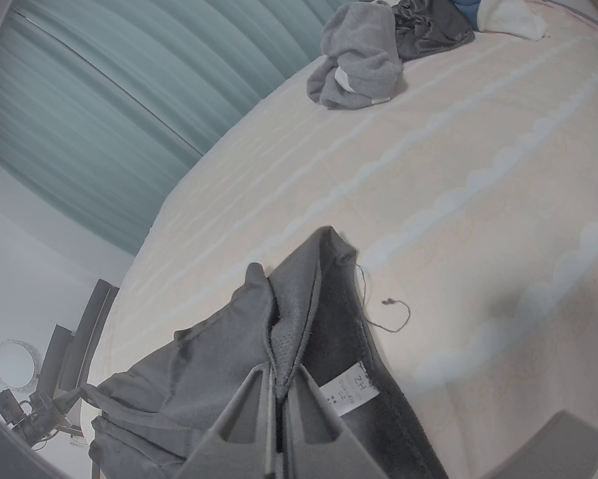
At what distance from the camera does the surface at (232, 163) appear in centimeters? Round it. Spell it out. Fifty centimetres.
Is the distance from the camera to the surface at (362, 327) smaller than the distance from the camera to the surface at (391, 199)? Yes.
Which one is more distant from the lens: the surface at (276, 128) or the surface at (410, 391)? The surface at (276, 128).
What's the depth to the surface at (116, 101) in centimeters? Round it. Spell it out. Ninety-one centimetres.
